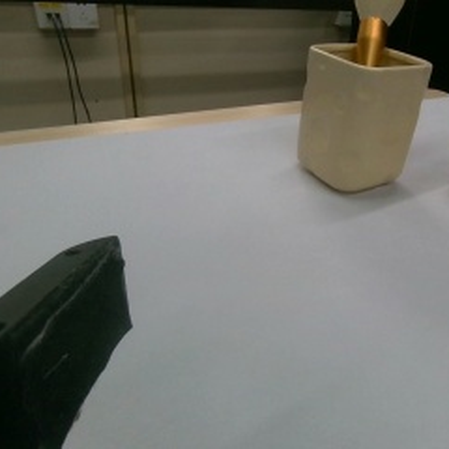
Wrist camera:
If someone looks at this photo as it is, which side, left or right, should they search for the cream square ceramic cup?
right
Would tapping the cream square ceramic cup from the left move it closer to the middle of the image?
no
